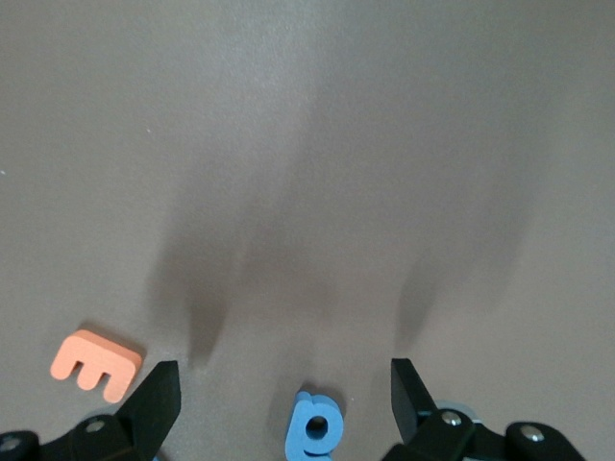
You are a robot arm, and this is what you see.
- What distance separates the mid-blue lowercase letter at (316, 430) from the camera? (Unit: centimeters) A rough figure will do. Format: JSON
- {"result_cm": 17}
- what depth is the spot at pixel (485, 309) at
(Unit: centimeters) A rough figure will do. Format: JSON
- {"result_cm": 17}
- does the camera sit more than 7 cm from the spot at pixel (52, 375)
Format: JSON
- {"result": true}
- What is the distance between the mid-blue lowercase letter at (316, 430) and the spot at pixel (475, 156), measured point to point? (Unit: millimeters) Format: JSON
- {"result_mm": 145}
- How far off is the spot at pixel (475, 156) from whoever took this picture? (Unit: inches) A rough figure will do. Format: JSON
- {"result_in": 7}
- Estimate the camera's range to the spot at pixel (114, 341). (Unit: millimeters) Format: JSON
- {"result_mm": 161}
